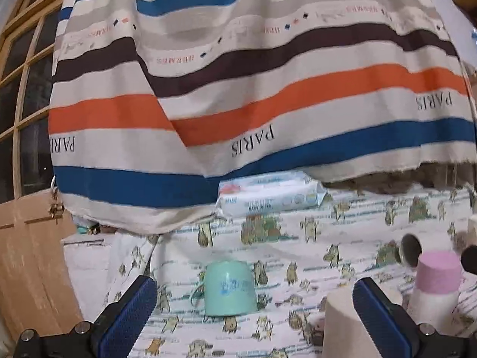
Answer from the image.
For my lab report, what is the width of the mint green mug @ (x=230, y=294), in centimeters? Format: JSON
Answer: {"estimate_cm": 8.4}
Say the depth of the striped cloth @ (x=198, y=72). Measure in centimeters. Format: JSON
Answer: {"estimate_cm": 41.5}
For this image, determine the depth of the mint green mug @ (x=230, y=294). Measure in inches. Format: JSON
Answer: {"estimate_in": 13.6}
